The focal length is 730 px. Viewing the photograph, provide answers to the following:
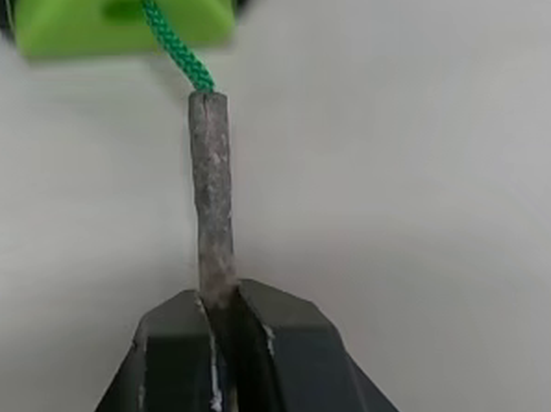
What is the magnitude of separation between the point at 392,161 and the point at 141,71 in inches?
1.49

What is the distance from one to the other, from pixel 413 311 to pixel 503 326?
13 millimetres

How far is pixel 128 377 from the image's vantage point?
71mm

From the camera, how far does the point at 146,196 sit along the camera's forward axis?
0.327 ft

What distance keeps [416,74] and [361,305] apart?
34mm

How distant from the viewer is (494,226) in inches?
4.25

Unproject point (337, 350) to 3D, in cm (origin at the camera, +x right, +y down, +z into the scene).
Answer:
(0.6, 1.5, 7.7)

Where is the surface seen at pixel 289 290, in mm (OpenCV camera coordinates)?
(2, 12, 100)

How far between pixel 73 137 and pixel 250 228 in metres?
0.028

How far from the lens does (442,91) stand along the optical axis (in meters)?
0.110

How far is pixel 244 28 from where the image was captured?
0.349 ft

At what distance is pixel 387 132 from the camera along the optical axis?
4.23 inches

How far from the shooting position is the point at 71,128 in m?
0.100

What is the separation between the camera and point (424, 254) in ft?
0.344

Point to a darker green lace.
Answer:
[174, 47]
